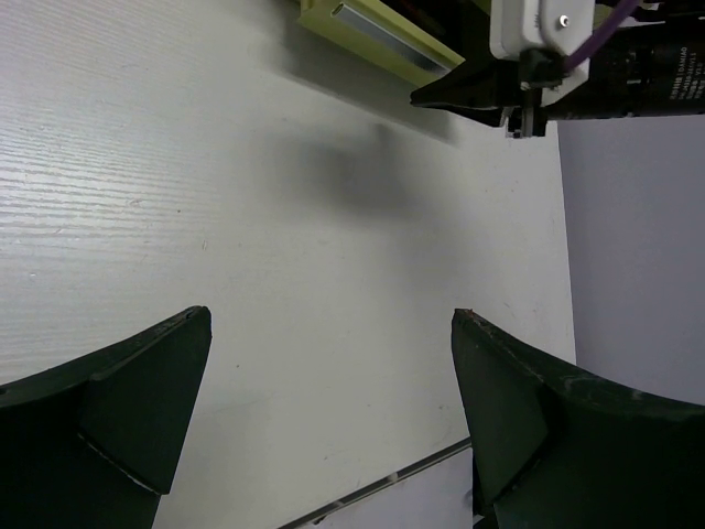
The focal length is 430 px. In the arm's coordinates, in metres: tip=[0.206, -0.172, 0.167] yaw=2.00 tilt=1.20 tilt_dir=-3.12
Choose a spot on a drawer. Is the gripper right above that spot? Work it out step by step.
Drawer: at (368, 28)
Going straight down, the gripper lands at: (151, 322)
Offset right in the image ≈ 0.105 m
Offset up in the image ≈ 0.207 m
Image right, in the arm's axes = (cos(yaw), sin(yaw)) = (cos(2.00), sin(2.00)) = (-0.416, 0.909)
Image up, in the arm's axes = (-sin(yaw), cos(yaw)) = (-0.909, -0.416)
Move = offset right * image right + offset up * image up = 0.105 * (-0.416, 0.909) + 0.207 * (-0.909, -0.416) = (-0.232, 0.009) m
Goal = tip + move = (0.206, -0.172) + (-0.232, 0.009) = (-0.026, -0.163) m
Length of the move = sqrt((-0.232)^2 + 0.009^2) = 0.232 m
Lined up (within 0.02 m)? 0.232 >= 0.02, so no
